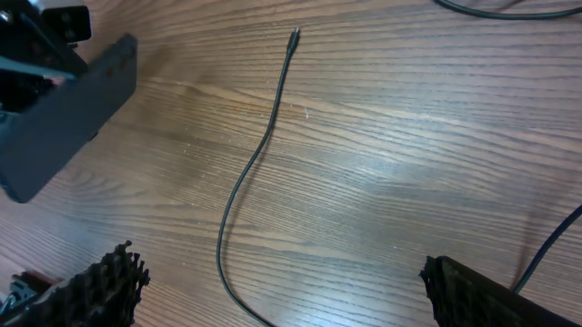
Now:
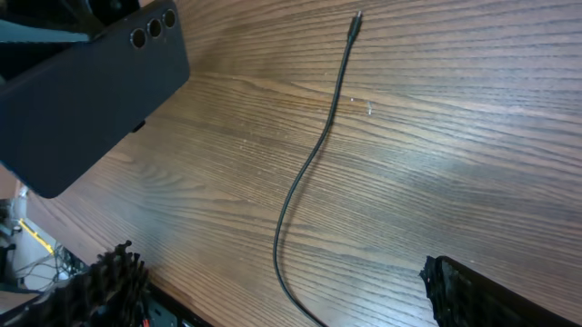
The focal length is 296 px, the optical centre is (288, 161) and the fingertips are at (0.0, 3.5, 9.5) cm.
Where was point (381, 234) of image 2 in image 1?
[318, 229]
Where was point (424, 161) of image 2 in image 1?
[354, 160]
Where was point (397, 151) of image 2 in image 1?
[331, 152]
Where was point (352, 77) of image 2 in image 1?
[291, 85]
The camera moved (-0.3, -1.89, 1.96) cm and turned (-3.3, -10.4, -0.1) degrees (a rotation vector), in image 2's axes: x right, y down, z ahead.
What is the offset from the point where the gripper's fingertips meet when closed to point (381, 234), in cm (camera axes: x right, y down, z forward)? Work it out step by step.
Match in image 1: (318, 229)
Lens distortion: small
With the camera's turn undone = (318, 229) rotated by (3.3, 10.4, 0.1) degrees = (373, 213)
Parallax in y = 213 − 234 = -21 px
Pixels from centre = 213 − 161 = 52 px
Depth = (focal length × move down − pixels from centre × move ahead) / parallax = (296 × (-1.89) − 52 × 1.96) / (-21) = (-559.44 − 101.92) / (-21) = -661.36 / (-21) = 31.5 cm
Right of the camera = (x − centre x) × depth / focal length = (381 − 288) × 31.5 / 296 = 9.9 cm
Down from the camera = (y − centre y) × depth / focal length = (234 − 161) × 31.5 / 296 = 7.8 cm
From the fingertips = (right, down, depth) − fingertips = (9.9, 7.8, 31.5) − (0.0, 3.5, 9.5) = (9.9, 4.3, 22.0) cm
Between the fingers? no
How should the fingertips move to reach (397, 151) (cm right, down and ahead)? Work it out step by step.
Match in image 1: (331, 152)
Lens distortion: small
With the camera's turn undone = (331, 152) rotated by (3.3, 10.4, 0.1) degrees = (388, 134)
Parallax in y = 134 − 151 = -17 px
Pixels from centre = 134 − 161 = -27 px
Depth = (focal length × move down − pixels from centre × move ahead) / parallax = (296 × (-1.89) − (-27) × 1.96) / (-17) = (-559.44 − (-52.92)) / (-17) = -506.52 / (-17) = 29.8 cm
Right of the camera ≈ 11.1 cm
Down from the camera ≈ -1.1 cm
From the fingertips = (right, down, depth) − fingertips = (11.1, -1.1, 29.8) − (0.0, 3.5, 9.5) = (11.1, -4.6, 20.3) cm
Between the fingers? no
